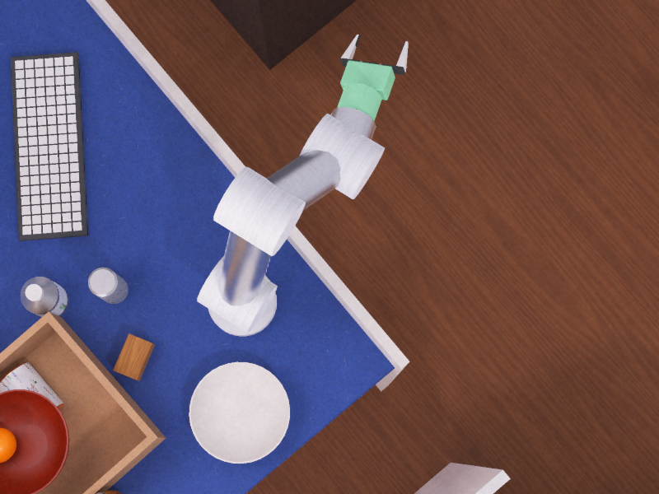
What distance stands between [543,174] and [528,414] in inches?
24.51

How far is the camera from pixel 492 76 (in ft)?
11.710

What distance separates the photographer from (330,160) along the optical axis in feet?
6.959

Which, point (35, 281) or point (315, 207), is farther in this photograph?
point (315, 207)

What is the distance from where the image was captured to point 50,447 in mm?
2426

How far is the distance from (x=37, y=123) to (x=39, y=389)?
0.513m

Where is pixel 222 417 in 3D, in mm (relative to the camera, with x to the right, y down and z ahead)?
(-198, 316, 2512)

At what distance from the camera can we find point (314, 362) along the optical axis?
2530 millimetres

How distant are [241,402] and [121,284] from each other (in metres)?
0.312

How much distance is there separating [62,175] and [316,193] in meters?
0.669

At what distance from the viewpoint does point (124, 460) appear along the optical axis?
2387mm

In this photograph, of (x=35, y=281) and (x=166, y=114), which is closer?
(x=35, y=281)

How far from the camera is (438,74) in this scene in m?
3.570

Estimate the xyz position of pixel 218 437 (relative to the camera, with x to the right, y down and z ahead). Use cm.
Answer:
(-20.5, 35.2, 250.0)

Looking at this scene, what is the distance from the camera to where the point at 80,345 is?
2449 mm

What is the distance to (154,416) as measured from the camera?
2517 mm

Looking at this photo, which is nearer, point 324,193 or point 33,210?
point 324,193
